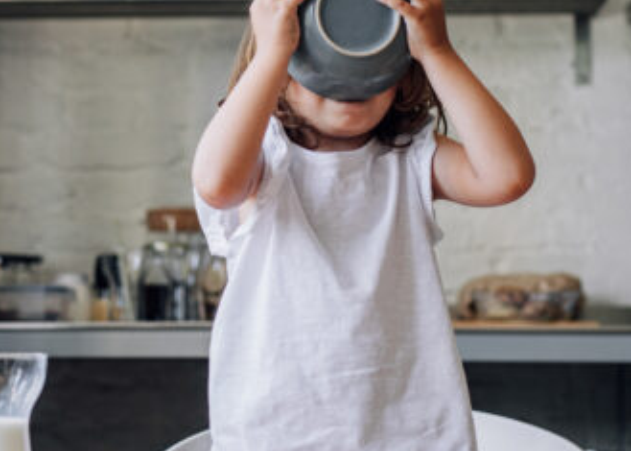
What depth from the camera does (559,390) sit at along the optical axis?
3.07 m

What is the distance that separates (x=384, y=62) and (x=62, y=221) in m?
2.14

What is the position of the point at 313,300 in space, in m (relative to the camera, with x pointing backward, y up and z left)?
(-1.37, -0.07, 0.00)

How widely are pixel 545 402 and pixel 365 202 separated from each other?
1.72 meters

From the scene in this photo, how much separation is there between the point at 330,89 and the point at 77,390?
2.11 meters

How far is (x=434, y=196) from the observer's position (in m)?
1.46

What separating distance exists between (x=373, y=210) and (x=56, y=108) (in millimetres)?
1902

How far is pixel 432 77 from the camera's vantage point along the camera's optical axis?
1.31m

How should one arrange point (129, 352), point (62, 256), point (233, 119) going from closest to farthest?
point (233, 119) → point (129, 352) → point (62, 256)

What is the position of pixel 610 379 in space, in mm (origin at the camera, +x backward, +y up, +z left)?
(-3047, -309, -595)

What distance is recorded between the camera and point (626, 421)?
2.80 meters

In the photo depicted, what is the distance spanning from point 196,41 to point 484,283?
0.81 metres

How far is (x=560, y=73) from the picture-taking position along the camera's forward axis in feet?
10.5

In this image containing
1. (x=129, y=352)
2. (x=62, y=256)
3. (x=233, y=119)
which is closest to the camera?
(x=233, y=119)

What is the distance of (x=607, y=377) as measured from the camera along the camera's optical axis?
3.06 metres

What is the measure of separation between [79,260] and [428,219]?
6.07 feet

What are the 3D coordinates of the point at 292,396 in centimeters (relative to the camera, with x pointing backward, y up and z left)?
(-134, -15, 2)

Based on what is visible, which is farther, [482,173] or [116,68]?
[116,68]

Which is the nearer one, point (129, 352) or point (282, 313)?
point (282, 313)

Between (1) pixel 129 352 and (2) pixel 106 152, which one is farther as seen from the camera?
(2) pixel 106 152

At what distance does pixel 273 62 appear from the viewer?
1206mm

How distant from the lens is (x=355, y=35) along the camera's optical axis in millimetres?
1151

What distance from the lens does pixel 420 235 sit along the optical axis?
144 cm
